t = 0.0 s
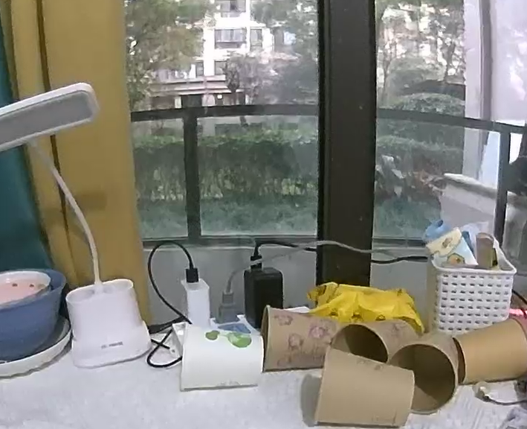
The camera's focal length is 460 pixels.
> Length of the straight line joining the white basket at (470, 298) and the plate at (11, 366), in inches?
approx. 21.0 in
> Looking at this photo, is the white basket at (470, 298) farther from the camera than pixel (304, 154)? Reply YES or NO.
NO
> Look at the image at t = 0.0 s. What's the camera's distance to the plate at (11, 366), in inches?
approx. 17.8 in
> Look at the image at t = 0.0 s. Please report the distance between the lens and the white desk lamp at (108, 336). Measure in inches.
approx. 20.9 in
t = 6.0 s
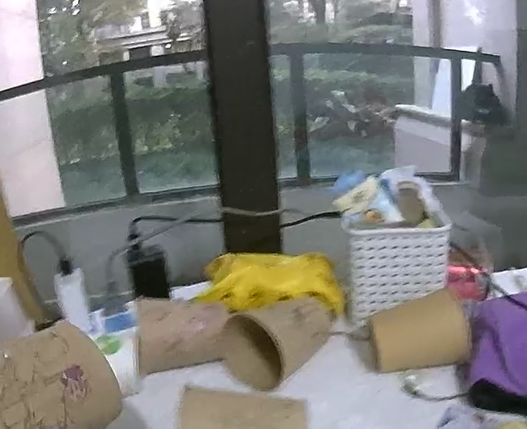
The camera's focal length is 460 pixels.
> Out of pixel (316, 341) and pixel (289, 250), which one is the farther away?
pixel (289, 250)
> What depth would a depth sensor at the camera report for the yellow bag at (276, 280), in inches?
approx. 17.3 in
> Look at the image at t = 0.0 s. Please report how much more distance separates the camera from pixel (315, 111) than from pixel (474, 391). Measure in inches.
approx. 9.9 in
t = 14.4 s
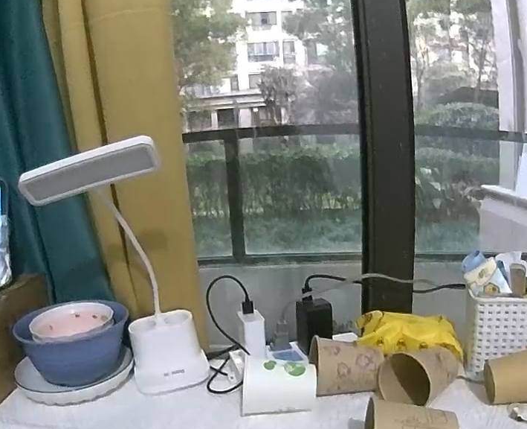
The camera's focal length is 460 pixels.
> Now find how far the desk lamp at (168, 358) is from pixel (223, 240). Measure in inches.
approx. 8.6 in
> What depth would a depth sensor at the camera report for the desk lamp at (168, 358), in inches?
approx. 22.8 in
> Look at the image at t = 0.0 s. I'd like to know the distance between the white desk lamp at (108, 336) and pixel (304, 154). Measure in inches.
approx. 14.7 in
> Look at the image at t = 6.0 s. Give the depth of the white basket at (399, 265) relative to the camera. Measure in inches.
approx. 15.9 in
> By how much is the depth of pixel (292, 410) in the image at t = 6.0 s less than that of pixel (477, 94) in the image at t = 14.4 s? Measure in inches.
15.0 in
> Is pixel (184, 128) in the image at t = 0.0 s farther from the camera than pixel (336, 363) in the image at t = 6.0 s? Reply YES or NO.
YES
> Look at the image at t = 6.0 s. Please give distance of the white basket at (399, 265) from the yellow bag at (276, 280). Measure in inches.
approx. 4.7 in
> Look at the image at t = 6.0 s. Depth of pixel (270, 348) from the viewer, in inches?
approx. 16.1 in
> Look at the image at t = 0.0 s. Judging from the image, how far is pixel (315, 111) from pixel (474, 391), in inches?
approx. 17.2 in
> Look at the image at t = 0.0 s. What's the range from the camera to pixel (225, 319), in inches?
approx. 21.9 in
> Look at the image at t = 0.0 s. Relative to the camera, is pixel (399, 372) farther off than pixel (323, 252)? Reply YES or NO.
NO
